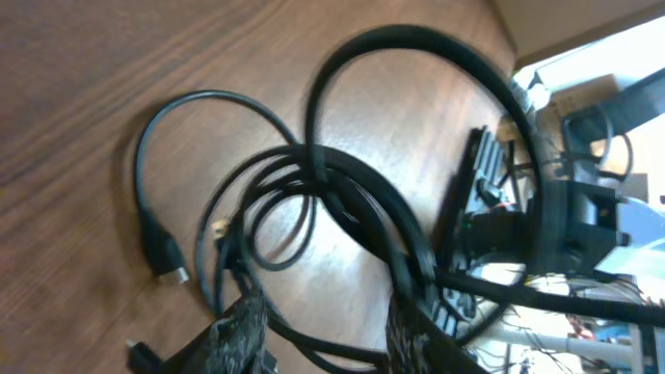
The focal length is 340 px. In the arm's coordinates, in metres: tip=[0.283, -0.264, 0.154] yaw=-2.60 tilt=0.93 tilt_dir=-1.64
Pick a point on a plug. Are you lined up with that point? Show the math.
Plug: at (162, 252)
Where the gripper would land if lowered straight down: (177, 287)
Gap right in the picture: about -0.014 m
Gap up in the picture: about 0.021 m
Picture right, in the arm's axes = (cos(yaw), sin(yaw)) = (cos(-2.60), sin(-2.60)) = (-0.857, -0.516)
Picture up, in the arm's axes = (-sin(yaw), cos(yaw)) = (0.516, -0.857)
Move = gap right * picture right + gap up * picture up = -0.014 * (-0.857, -0.516) + 0.021 * (0.516, -0.857) = (0.023, -0.011) m
New position = tip + move = (0.283, -0.264) + (0.023, -0.011) = (0.306, -0.275) m
Distance to move = sqrt(0.023^2 + (-0.011)^2) = 0.025 m
Lined up (within 0.02 m)? 0.025 >= 0.02, so no
